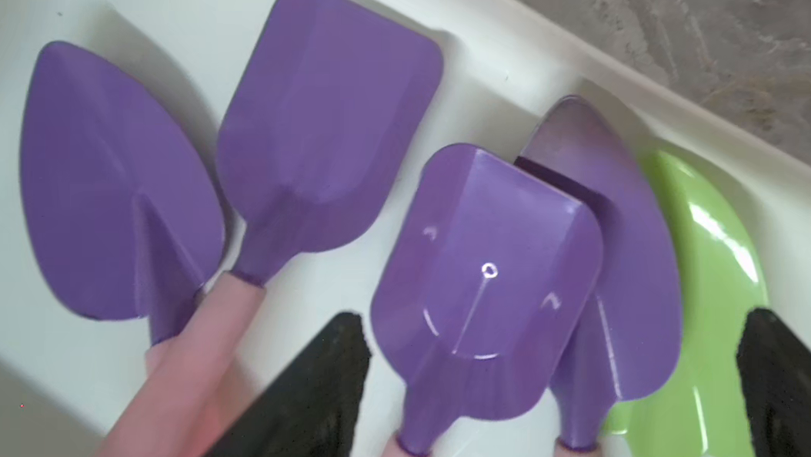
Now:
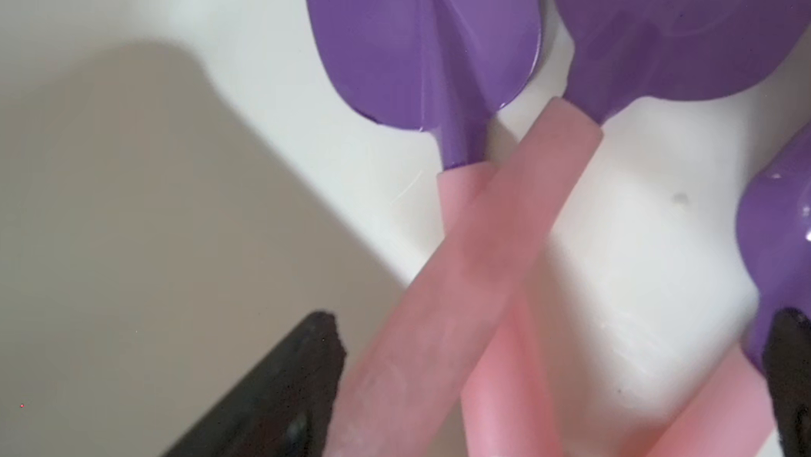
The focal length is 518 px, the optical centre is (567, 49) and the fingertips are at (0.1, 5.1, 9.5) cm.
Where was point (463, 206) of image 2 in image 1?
[152, 373]
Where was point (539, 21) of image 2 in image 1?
[223, 213]
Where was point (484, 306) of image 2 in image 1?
[149, 453]
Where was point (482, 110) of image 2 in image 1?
[191, 289]
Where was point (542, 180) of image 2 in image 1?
[201, 340]
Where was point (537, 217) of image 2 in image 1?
[195, 371]
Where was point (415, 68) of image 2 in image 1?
[130, 269]
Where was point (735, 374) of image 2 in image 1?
[389, 456]
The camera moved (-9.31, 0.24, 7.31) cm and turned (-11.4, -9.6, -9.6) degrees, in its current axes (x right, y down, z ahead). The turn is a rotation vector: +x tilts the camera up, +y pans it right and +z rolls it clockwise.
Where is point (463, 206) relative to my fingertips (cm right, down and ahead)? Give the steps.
Match in image 1: (152, 373)
Lens distortion: small
With the camera's turn undone = (152, 373) rotated by (11.4, 9.6, 9.6) degrees = (273, 167)
Shift in x = 273 − 463 = -190 px
Pixels from centre = 273 − 567 = -294 px
Depth = (focal length × move right − pixels from centre × move ahead) ÷ shift = (518 × (-9.31) − (-294) × 7.31) ÷ (-190) = (-4822.58 − (-2149.14)) ÷ (-190) = -2673.44 ÷ (-190) = 14.1 cm
Right of the camera ≈ -2.8 cm
Down from the camera ≈ 4.0 cm
Offset = (right, down, depth) − fingertips = (-2.8, 4.0, 14.1) − (0.1, 5.1, 9.5) = (-2.9, -1.1, 4.6) cm
Would closing now pinch that exact spot? no
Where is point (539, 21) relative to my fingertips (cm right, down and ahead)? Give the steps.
Match in image 1: (223, 213)
Lens distortion: small
With the camera's turn undone = (223, 213) rotated by (11.4, 9.6, 9.6) degrees = (333, 51)
Shift in x = 333 − 539 = -206 px
Pixels from centre = 333 − 567 = -234 px
Depth = (focal length × move right − pixels from centre × move ahead) ÷ shift = (518 × (-9.31) − (-234) × 7.31) ÷ (-206) = (-4822.58 − (-1710.54)) ÷ (-206) = -3112.04 ÷ (-206) = 15.1 cm
Right of the camera = (x − centre x) × depth ÷ focal length = (539 − 567) × 15.1 ÷ 518 = -0.8 cm
Down from the camera = (y − centre y) × depth ÷ focal length = (21 − 49) × 15.1 ÷ 518 = -0.8 cm
Offset = (right, down, depth) − fingertips = (-0.8, -0.8, 15.1) − (0.1, 5.1, 9.5) = (-0.9, -5.9, 5.6) cm
Would closing now pinch that exact spot? no
